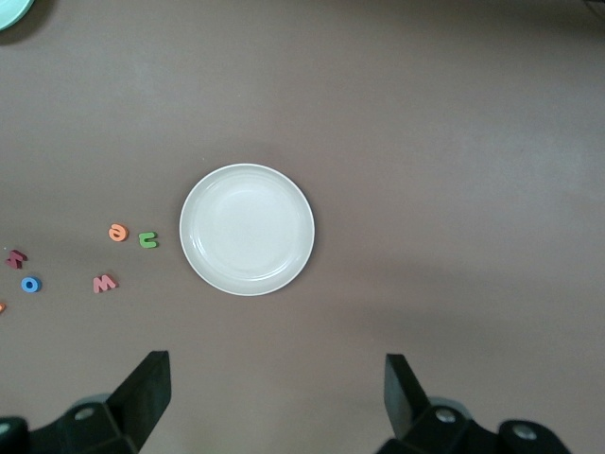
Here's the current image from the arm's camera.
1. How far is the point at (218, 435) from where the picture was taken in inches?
24.5 inches
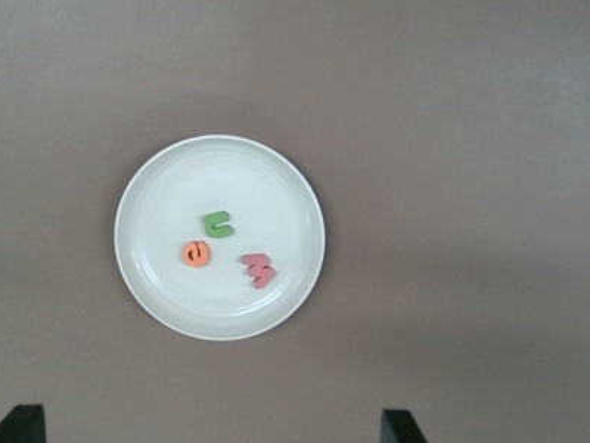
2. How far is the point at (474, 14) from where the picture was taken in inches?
20.8 inches
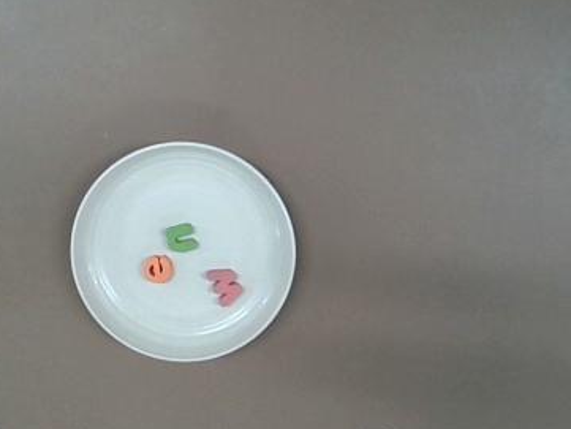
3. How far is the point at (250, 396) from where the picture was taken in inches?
22.9 inches
